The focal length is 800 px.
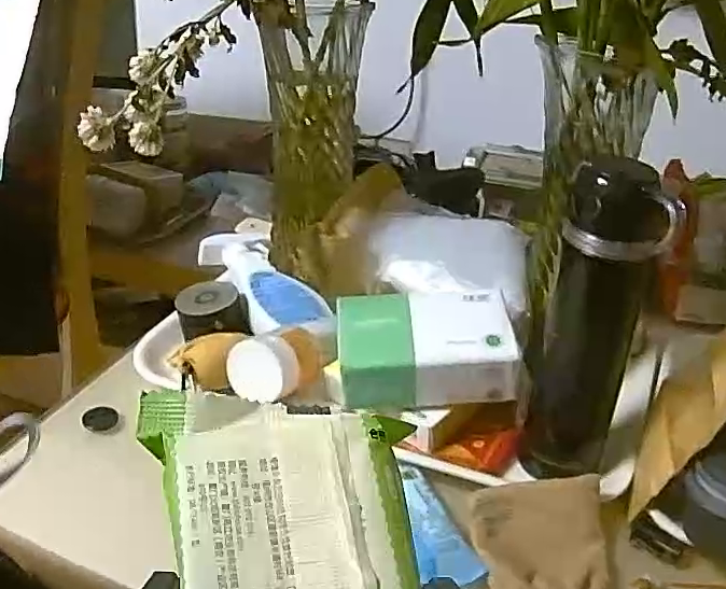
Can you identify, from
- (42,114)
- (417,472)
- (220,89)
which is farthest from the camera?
(220,89)

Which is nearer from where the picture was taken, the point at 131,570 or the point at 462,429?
the point at 131,570

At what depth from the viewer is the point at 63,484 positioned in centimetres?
57.4

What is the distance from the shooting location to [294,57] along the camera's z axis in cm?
71.0

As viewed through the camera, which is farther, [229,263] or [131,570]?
[229,263]

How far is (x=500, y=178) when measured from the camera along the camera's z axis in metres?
1.085

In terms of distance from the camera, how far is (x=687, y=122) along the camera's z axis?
1060 mm

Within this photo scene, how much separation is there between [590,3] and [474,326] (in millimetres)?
261

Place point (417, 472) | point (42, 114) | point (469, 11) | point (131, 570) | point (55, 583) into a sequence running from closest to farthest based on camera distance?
point (55, 583)
point (131, 570)
point (417, 472)
point (469, 11)
point (42, 114)

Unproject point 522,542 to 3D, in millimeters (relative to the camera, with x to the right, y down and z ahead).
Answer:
(111, 166, 527)

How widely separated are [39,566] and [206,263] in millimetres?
565

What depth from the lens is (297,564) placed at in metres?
0.133

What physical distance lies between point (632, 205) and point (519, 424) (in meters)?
0.216

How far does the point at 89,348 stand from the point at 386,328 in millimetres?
565

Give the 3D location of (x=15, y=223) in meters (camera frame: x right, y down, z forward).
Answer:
(-0.388, -0.088, 0.855)

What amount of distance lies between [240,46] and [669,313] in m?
0.843

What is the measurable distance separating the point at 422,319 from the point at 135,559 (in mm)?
277

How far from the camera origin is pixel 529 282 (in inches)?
27.61

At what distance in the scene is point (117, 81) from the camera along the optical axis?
1054 millimetres

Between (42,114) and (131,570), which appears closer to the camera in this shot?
(131,570)

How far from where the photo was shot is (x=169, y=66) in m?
0.547

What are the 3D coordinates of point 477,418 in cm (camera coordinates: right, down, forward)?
(9.2, 9.7, 63.5)

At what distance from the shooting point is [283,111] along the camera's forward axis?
74.2cm
